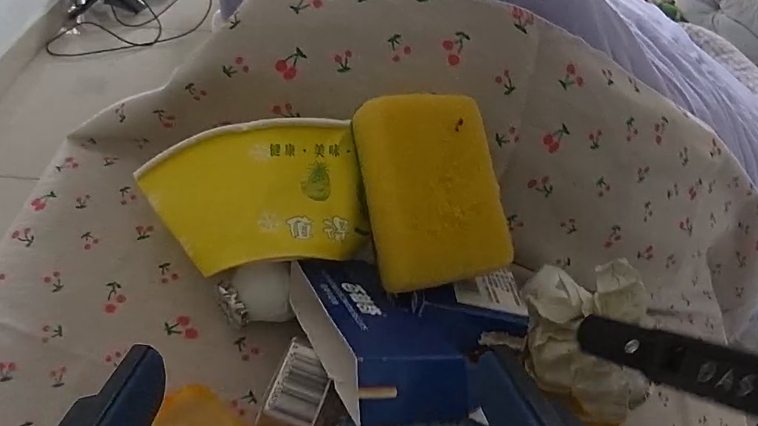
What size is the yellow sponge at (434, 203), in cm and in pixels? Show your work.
Physical span ≈ 8.3 cm
Edges: (414, 93), (450, 283)
Apparent span = sqrt((450 - 414)^2 + (283 - 93)^2) = 193 px
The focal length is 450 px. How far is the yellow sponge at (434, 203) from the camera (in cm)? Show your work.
Depth = focal length * physical span / apparent span = 450 * 8.3 / 193 = 19.4 cm
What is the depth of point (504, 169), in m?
0.233
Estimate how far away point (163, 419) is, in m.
0.161
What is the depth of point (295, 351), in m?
0.170
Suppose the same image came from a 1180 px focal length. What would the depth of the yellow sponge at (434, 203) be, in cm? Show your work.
Depth = focal length * physical span / apparent span = 1180 * 8.3 / 193 = 50.7 cm
